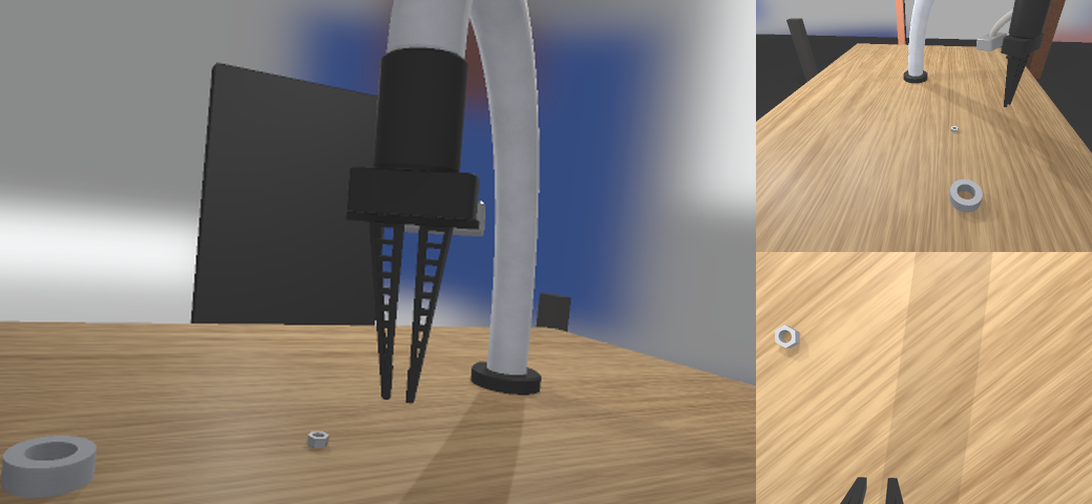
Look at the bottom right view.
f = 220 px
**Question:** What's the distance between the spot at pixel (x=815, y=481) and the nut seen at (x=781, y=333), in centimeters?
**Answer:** Roughly 13.2 cm.

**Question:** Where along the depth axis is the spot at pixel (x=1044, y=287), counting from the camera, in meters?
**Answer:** Roughly 0.199 m.

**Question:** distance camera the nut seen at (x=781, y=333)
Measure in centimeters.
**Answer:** 16.7 cm, roughly.

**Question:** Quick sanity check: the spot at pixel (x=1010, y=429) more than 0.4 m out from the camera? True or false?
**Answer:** false

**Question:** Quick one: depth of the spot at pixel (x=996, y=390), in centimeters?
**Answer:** The depth is 20.2 cm.

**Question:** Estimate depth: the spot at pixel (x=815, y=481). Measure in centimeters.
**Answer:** The depth is 18.7 cm.

